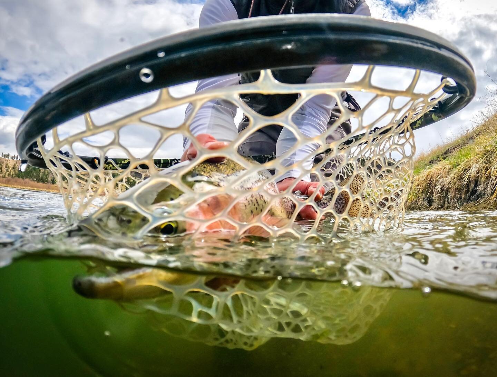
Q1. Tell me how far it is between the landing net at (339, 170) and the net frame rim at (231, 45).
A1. 18.2 centimeters

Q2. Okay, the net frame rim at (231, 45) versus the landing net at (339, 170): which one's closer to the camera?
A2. Closer: the net frame rim

